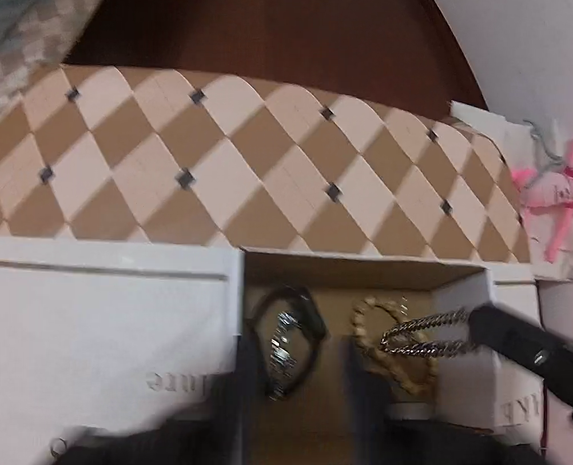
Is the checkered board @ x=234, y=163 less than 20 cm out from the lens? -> no
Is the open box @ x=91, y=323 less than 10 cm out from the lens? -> no
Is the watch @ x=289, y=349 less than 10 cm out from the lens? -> no
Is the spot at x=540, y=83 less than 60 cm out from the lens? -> no
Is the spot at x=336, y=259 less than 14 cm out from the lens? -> no
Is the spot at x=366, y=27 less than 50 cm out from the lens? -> no
